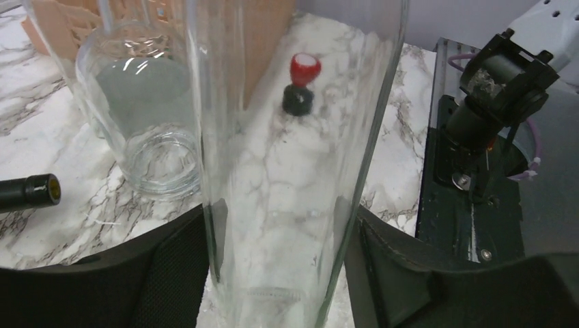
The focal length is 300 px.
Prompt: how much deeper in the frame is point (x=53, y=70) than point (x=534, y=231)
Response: about 0.059 m

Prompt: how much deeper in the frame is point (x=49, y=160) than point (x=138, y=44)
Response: about 0.112 m

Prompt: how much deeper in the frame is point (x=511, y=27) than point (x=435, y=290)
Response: about 0.270 m

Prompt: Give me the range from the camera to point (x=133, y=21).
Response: about 0.204 m

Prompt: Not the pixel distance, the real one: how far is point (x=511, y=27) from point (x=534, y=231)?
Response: about 0.241 m

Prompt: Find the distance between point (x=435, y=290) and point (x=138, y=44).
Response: about 0.238 m

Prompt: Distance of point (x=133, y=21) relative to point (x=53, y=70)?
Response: about 0.313 m

